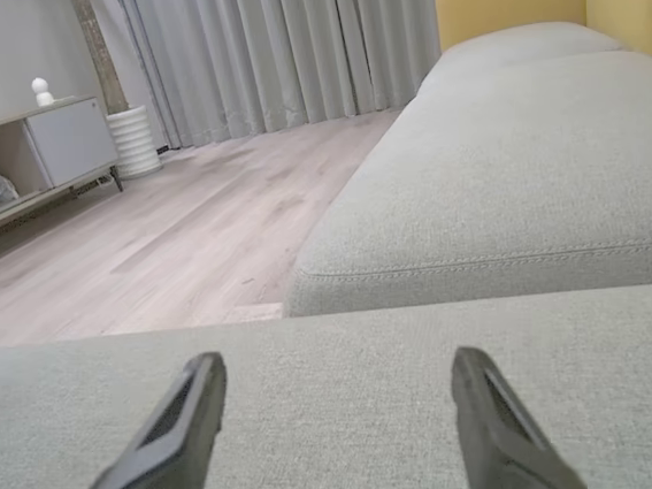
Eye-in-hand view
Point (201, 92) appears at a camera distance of 3.9m.
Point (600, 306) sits 0.3m from the camera.
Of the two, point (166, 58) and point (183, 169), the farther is point (166, 58).
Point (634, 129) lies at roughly 0.6m from the camera.
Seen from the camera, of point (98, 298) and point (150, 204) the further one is point (150, 204).
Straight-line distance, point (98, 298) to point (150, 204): 1.1m.
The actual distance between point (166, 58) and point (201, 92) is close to 0.3m.
